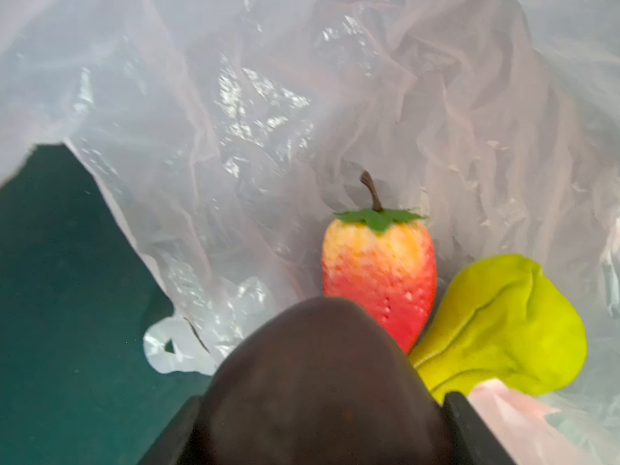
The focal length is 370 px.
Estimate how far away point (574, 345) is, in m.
0.18
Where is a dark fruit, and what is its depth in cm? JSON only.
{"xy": [314, 452], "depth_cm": 6.7}
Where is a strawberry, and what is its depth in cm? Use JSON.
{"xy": [378, 271], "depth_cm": 17.4}
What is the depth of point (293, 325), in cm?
8.2
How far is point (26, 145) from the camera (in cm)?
17.0
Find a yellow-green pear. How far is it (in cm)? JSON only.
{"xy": [506, 319], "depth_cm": 17.6}
